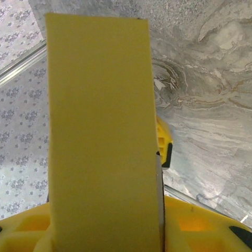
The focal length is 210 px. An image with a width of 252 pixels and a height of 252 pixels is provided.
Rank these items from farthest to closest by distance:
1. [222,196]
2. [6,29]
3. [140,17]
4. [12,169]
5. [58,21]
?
[12,169], [6,29], [222,196], [140,17], [58,21]

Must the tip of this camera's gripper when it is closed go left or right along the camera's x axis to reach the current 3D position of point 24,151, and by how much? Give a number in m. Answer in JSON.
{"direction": "left", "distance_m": 0.380}

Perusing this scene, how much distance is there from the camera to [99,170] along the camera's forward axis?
6.0 centimetres

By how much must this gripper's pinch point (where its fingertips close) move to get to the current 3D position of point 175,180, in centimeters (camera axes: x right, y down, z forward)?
(14.2, 11.9, 49.2)

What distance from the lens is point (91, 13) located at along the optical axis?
0.973ft

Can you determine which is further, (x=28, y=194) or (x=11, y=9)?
(x=28, y=194)

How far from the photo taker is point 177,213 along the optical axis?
0.07 metres

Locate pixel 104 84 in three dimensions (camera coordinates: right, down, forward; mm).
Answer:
(-7, -13, 61)

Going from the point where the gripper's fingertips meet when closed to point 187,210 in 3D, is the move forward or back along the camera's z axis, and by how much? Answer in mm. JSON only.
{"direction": "back", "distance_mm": 19}

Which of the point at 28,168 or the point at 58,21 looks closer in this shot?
the point at 58,21

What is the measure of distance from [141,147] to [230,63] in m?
0.14

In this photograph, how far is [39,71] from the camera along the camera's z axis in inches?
31.09

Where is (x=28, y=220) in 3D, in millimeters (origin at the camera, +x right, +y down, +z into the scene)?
(-34, 33, 69)

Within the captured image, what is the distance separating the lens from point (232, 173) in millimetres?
281

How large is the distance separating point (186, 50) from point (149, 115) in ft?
0.50

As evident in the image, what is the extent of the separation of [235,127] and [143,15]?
0.478 ft

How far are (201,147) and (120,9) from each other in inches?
8.47

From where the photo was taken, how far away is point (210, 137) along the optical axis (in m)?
0.27

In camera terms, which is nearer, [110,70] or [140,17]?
[110,70]

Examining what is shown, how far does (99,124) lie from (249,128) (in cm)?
18.3

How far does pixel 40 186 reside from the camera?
0.75 metres

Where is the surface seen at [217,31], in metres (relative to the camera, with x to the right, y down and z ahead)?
(0.067, -0.069, 0.153)

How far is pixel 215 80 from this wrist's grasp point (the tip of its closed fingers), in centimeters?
15.0

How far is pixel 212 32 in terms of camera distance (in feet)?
0.51

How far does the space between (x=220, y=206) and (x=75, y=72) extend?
44.2cm

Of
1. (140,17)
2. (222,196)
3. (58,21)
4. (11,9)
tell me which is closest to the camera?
(58,21)

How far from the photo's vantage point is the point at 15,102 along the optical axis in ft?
2.50
